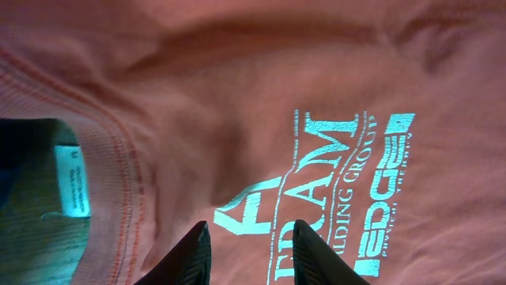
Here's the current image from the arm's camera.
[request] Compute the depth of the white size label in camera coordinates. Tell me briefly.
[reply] Roughly 11.1 cm from the viewpoint.
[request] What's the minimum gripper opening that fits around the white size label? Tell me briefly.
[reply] 1.3 cm or so.
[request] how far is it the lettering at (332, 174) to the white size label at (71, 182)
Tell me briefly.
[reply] Around 12.0 cm, point to point.
